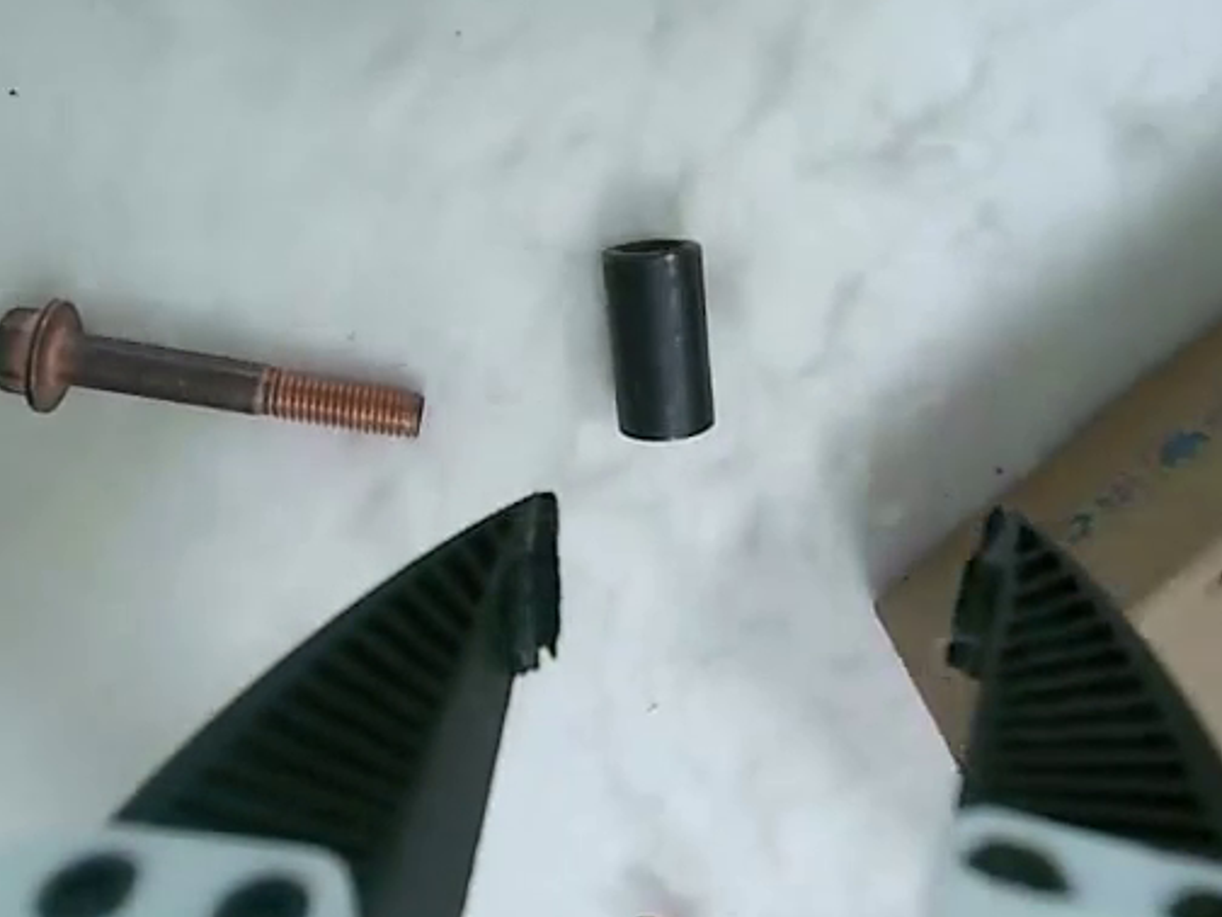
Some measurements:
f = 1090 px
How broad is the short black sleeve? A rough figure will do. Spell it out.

Seventeen millimetres

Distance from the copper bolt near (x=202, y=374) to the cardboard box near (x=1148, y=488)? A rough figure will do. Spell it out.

One hundred sixty-four millimetres

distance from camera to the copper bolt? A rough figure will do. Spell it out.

One hundred ninety-four millimetres

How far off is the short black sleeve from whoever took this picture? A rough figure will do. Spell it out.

One hundred eighty-nine millimetres

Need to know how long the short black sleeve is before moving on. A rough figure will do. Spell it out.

Thirty-five millimetres

